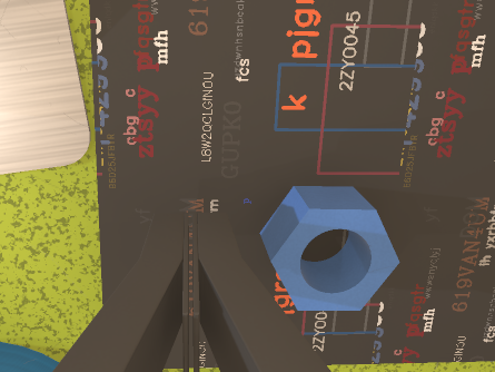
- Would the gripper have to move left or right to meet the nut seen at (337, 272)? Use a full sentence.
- To line up with the nut seen at (337, 272), the gripper must shift right.
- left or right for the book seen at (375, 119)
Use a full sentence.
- Relative to the end effector, the book seen at (375, 119) falls on the right.
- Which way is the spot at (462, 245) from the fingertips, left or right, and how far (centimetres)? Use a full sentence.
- For the fingers to line up with the spot at (462, 245), the hand should shift 9 centimetres right.
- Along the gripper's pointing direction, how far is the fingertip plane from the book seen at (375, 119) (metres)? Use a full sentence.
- Along the tool axis, the book seen at (375, 119) sits beyond the tool tip by 0.02 metres.
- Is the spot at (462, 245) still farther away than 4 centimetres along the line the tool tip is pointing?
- No.
